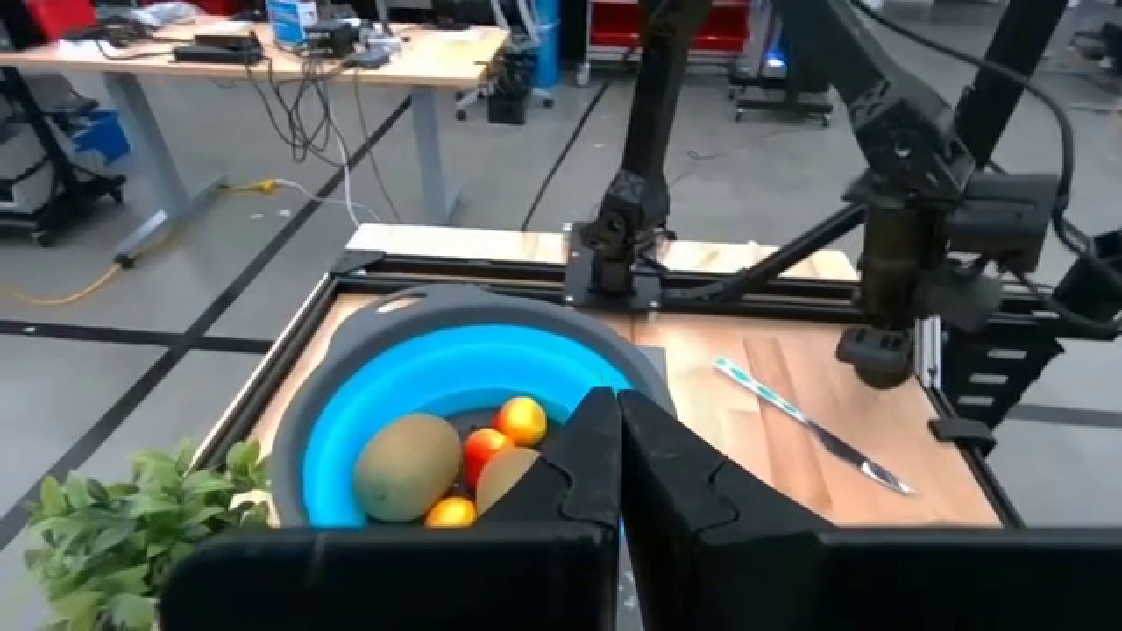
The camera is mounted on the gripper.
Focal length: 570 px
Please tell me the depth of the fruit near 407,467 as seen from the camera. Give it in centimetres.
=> approximately 30.1 cm
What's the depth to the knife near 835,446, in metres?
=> approximately 0.583 m
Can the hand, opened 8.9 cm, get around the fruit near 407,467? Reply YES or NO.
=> YES
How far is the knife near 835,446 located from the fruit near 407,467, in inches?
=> approximately 18.2 in
